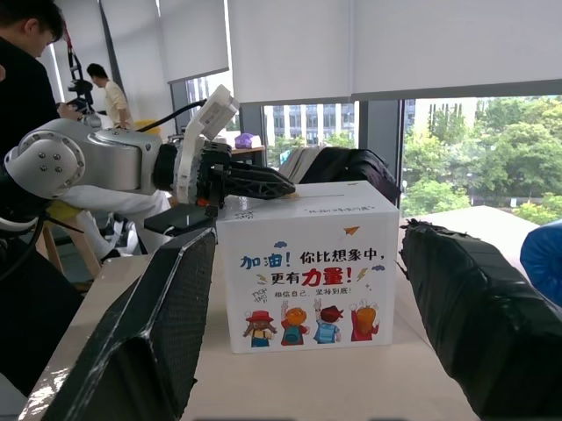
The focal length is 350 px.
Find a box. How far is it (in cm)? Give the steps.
Position in the image: (309, 254)
Edges: (224, 272), (394, 261)
Span in the image = √((394 − 224)² + (272 − 261)²) = 170 px
Physical span ≈ 15.7 cm
Distance from the camera = focal length × physical span ÷ span in the image = 350 × 15.7 ÷ 170 = 32.3 cm
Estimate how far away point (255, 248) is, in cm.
32.1
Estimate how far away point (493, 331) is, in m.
0.062
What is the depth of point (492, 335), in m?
0.063
